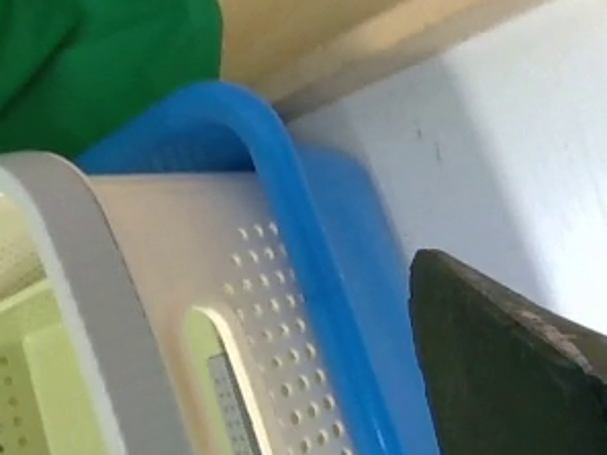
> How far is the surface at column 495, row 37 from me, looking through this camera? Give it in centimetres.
38.7 cm, roughly.
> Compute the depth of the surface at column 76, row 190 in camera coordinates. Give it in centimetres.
It's 25.6 cm away.
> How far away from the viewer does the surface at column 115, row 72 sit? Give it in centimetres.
It's roughly 49.3 cm from the lens.
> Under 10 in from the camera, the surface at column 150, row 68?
No.
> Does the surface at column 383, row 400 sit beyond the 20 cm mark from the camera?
Yes.
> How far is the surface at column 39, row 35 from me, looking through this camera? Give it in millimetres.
Looks like 484 mm.
